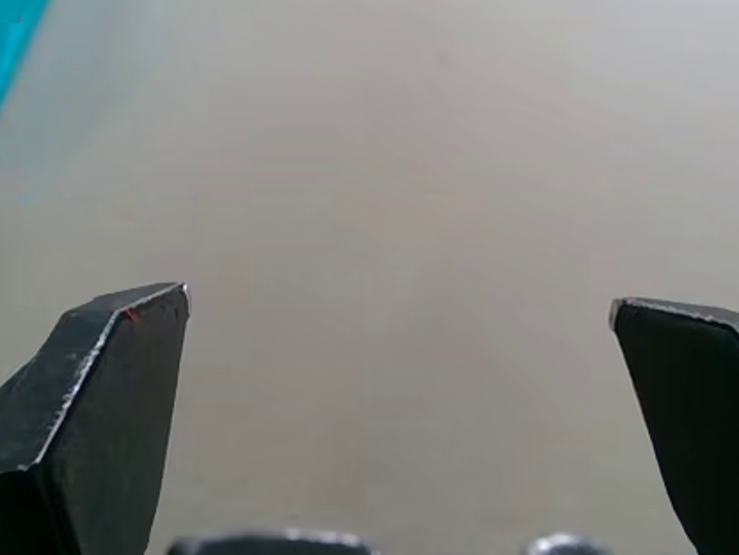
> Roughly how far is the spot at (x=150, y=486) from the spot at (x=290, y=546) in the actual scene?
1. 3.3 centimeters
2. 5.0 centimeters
1
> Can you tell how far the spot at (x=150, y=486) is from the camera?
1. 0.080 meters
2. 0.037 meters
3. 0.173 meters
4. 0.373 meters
1
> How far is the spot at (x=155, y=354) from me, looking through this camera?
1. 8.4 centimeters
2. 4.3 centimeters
1
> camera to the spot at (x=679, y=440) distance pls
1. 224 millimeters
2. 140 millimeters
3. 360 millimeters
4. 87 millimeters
4
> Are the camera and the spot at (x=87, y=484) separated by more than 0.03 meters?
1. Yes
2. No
1
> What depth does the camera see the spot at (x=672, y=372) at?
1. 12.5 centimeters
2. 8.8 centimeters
2
